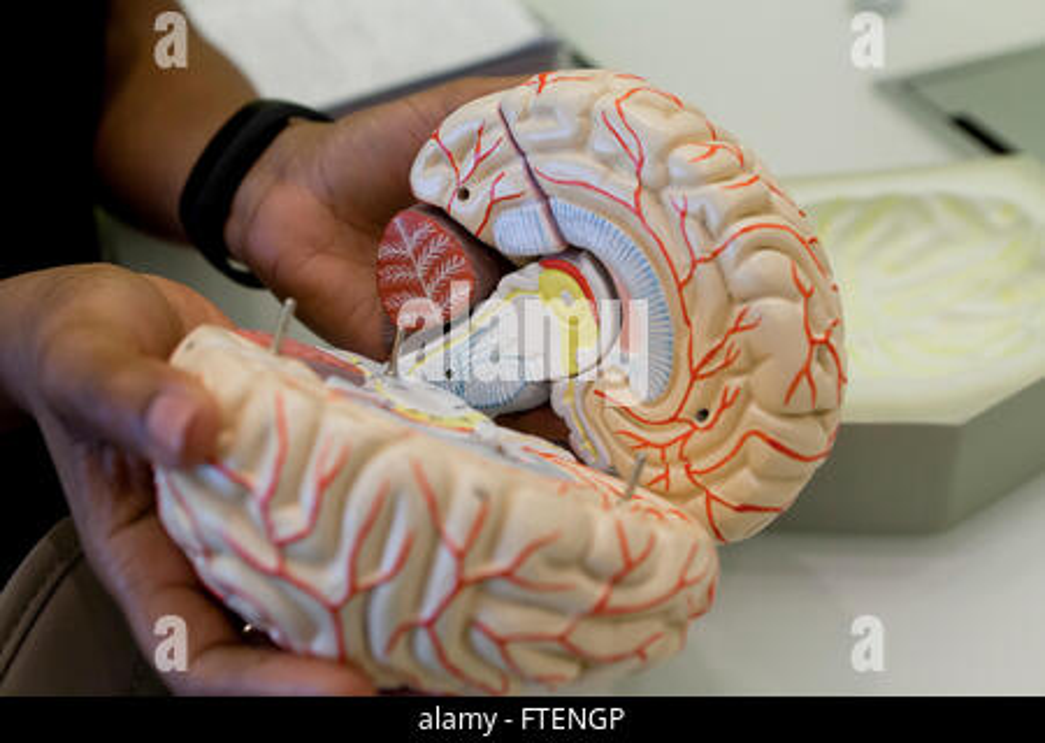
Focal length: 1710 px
1. Planning a pinch grasp on the black watch: how wide is it? Reply in plain English.
My estimate is 18 mm.
2. Guess how far the black watch is from the lens. Reply in plain English.
Close to 629 mm.
